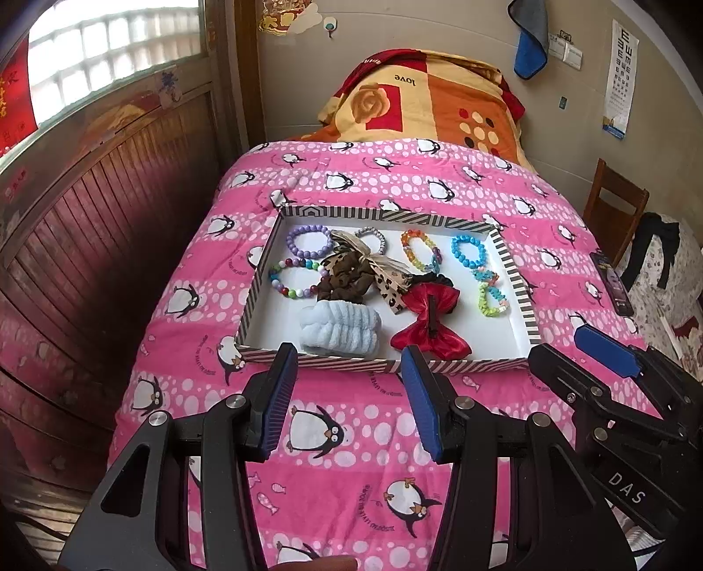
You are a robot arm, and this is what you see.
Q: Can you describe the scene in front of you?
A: I'm looking down at a table with a bright patterned cloth, where a shallow box holds beaded bracelets, hair accessories and a rolled-up pale blue cloth. Black gripper jaws with blue pads reach in from the bottom and right. Behind the table are a colorful folded blanket, a wooden chair and a plain wall with things hanging on it.
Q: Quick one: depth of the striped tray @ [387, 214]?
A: 37.9 cm
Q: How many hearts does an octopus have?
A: An octopus has three hearts.
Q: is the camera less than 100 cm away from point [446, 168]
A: yes
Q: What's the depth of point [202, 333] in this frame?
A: 28.1 cm
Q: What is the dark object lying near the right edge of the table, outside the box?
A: A dark handheld device, perhaps a phone or remote.
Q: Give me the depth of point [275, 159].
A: 50.6 cm
